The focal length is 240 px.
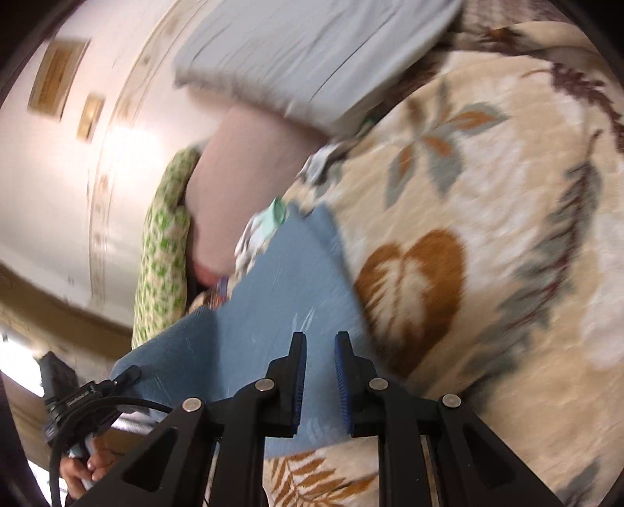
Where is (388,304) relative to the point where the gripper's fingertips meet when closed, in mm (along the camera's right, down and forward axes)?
(61, -11, 69)

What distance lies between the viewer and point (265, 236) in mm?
432

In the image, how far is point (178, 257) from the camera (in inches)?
19.40

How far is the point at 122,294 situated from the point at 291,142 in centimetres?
125.5

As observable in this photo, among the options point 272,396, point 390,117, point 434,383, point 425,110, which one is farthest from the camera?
point 390,117

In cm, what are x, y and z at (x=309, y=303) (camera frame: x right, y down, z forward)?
(-0.8, 3.0, 24.5)

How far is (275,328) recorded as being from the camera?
0.910ft

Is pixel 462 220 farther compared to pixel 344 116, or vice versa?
pixel 344 116

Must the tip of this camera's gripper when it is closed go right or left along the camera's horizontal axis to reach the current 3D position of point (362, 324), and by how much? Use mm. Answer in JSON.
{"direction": "right", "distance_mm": 35}

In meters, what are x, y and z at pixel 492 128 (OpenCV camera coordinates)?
(0.162, -0.134, 0.145)

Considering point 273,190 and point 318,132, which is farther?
point 273,190

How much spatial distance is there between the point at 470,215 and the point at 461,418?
0.154m

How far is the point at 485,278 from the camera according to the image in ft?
0.446

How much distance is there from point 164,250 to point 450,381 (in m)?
0.556

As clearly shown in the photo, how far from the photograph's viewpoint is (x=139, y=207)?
2.309 ft

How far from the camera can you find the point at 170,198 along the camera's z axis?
450 mm

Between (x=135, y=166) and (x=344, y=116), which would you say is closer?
(x=344, y=116)

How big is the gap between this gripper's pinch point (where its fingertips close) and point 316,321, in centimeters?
9.7

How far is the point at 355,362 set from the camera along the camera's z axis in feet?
0.340

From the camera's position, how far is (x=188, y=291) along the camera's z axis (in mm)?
596

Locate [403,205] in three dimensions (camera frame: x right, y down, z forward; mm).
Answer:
(84, -67, 216)

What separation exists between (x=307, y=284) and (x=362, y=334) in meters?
0.101

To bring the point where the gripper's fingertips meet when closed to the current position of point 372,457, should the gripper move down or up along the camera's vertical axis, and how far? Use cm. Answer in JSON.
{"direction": "down", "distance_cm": 11.0}

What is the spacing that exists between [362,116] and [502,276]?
24.2cm

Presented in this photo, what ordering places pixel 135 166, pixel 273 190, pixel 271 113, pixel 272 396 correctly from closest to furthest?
pixel 272 396 → pixel 271 113 → pixel 273 190 → pixel 135 166

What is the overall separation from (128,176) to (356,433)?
95.7 cm

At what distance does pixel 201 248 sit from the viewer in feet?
1.722
